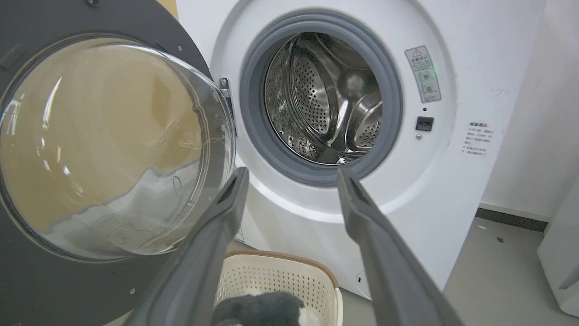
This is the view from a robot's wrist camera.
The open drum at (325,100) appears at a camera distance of 783 millimeters.
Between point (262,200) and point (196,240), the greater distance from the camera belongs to point (262,200).
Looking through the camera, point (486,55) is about 259 millimeters away.
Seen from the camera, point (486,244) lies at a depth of 704 millimeters.
